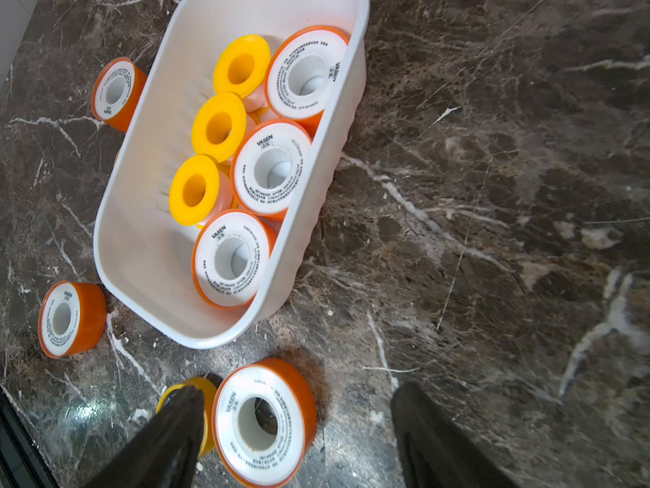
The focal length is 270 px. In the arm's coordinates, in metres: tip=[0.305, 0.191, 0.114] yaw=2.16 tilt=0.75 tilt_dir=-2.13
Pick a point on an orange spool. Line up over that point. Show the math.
Orange spool: pixel (72, 312)
Where the gripper would land: (353, 351)
Offset right in the image ≈ -0.280 m
Offset up in the image ≈ 0.021 m
Image right, in the arm's axes = (cos(yaw), sin(yaw)) = (cos(2.16), sin(2.16)) = (-0.556, 0.831)
Image up, in the arm's axes = (-sin(yaw), cos(yaw)) = (-0.831, -0.556)
Move = offset right · image right + offset up · image up = -0.280 · (-0.556, 0.831) + 0.021 · (-0.831, -0.556) = (0.138, -0.244) m
Target = tip + move = (0.305, 0.191) + (0.138, -0.244) = (0.443, -0.053) m
Length of the move = √(0.138² + (-0.244)²) = 0.280 m
Lined up to begin with (within 0.02 m)? 0.280 ≥ 0.02, so no
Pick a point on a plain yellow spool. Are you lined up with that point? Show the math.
Plain yellow spool: pixel (219, 131)
Where the gripper would land: (353, 351)
Offset right in the image ≈ -0.111 m
Offset up in the image ≈ 0.173 m
Image right, in the arm's axes = (cos(yaw), sin(yaw)) = (cos(2.16), sin(2.16)) = (-0.556, 0.831)
Image up, in the arm's axes = (-sin(yaw), cos(yaw)) = (-0.831, -0.556)
Move = offset right · image right + offset up · image up = -0.111 · (-0.556, 0.831) + 0.173 · (-0.831, -0.556) = (-0.082, -0.188) m
Target = tip + move = (0.305, 0.191) + (-0.082, -0.188) = (0.223, 0.003) m
Length of the move = √((-0.082)² + (-0.188)²) = 0.205 m
Lined up (within 0.02 m)? 0.205 ≥ 0.02, so no
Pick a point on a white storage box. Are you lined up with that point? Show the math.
White storage box: pixel (143, 246)
Where the gripper would land: (353, 351)
Offset right in the image ≈ -0.182 m
Offset up in the image ≈ 0.077 m
Image right, in the arm's axes = (cos(yaw), sin(yaw)) = (cos(2.16), sin(2.16)) = (-0.556, 0.831)
Image up, in the arm's axes = (-sin(yaw), cos(yaw)) = (-0.831, -0.556)
Move = offset right · image right + offset up · image up = -0.182 · (-0.556, 0.831) + 0.077 · (-0.831, -0.556) = (0.037, -0.194) m
Target = tip + move = (0.305, 0.191) + (0.037, -0.194) = (0.342, -0.003) m
Length of the move = √(0.037² + (-0.194)²) = 0.197 m
Lined up (within 0.02 m)? 0.197 ≥ 0.02, so no
